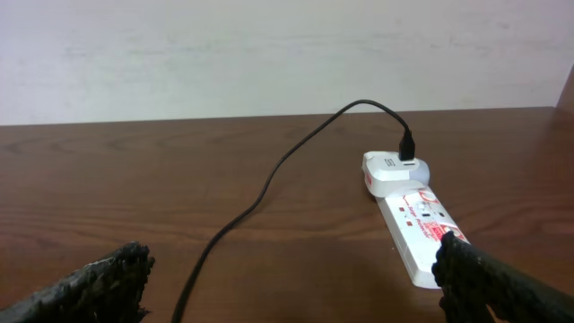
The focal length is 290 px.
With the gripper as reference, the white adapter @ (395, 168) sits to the right.
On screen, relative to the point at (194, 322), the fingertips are higher.
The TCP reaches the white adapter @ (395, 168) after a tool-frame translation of 12.4 cm to the right, 7.3 cm down and 22.3 cm forward.
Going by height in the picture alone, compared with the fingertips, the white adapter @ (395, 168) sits higher.
